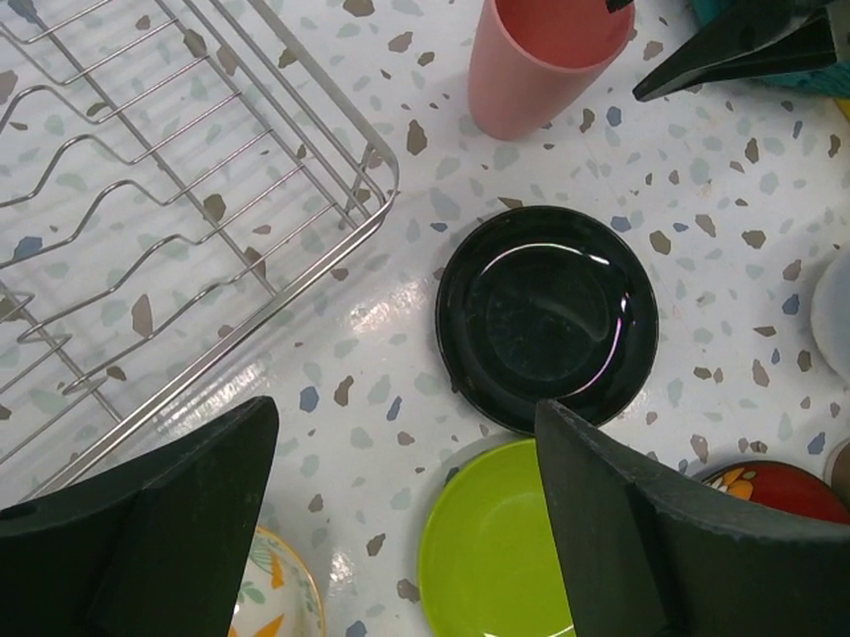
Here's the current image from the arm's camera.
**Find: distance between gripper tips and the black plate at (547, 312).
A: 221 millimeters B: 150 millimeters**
A

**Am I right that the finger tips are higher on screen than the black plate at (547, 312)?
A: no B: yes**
A

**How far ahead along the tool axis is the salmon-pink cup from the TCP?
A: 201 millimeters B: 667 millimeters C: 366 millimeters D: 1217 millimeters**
A

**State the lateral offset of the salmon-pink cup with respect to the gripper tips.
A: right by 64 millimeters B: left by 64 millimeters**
A

